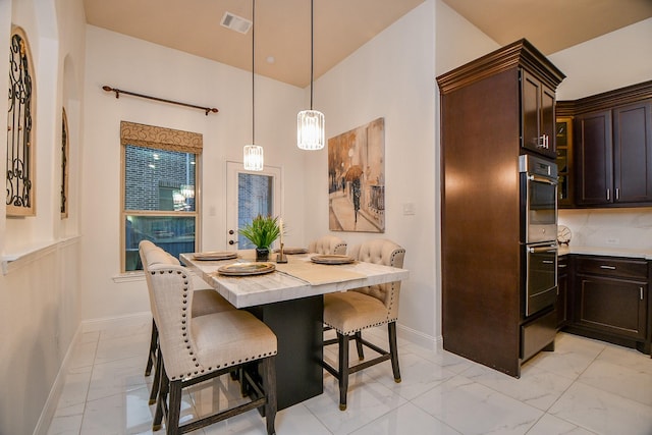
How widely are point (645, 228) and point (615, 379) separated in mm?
1770

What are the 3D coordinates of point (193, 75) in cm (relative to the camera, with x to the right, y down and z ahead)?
(-174, -185, 396)

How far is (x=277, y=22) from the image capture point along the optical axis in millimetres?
3318

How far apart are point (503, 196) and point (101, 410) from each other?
3206mm

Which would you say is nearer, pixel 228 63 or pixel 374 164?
pixel 374 164

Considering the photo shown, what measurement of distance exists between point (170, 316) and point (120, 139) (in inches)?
117

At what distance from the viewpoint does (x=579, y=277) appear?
3.06 m

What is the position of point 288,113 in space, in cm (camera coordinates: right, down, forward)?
(-59, -164, 479)

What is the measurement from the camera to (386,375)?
236 cm

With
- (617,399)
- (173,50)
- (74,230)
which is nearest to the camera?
(617,399)

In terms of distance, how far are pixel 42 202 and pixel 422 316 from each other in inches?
123

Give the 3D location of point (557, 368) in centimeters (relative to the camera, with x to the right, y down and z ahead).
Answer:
(187, 122, 245)

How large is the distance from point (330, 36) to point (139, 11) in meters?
2.02

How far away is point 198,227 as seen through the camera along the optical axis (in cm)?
402

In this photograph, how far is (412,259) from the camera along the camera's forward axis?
3070 mm

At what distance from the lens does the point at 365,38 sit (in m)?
3.58

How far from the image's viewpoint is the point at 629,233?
3.21m

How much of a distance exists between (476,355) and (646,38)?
3642 mm

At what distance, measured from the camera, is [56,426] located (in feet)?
5.81

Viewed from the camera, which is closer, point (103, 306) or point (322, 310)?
point (322, 310)

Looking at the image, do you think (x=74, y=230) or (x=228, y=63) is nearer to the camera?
(x=74, y=230)

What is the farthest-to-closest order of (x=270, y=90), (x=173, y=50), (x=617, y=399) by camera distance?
(x=270, y=90)
(x=173, y=50)
(x=617, y=399)

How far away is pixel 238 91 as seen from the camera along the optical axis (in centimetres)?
431
